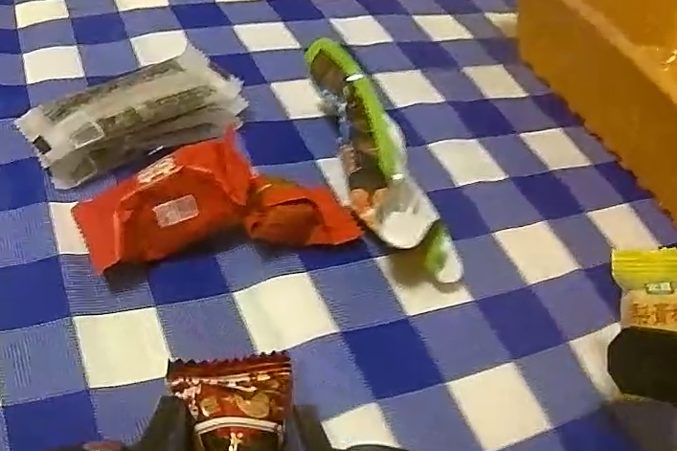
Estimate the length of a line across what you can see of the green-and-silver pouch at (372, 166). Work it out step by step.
True span ≈ 2.6 cm
Endpoints: (344, 180), (405, 152)
Span in the image = sqrt((405 - 344)^2 + (180 - 152)^2) = 67 px
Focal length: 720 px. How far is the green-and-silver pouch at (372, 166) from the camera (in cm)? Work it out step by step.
Distance = focal length * true span / span in the image = 720 * 2.6 / 67 = 27.9 cm
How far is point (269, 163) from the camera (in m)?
0.29
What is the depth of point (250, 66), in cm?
34.2
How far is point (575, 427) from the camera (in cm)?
21.5
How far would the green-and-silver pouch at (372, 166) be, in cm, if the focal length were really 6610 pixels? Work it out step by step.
Distance = focal length * true span / span in the image = 6610 * 2.6 / 67 = 256.5 cm
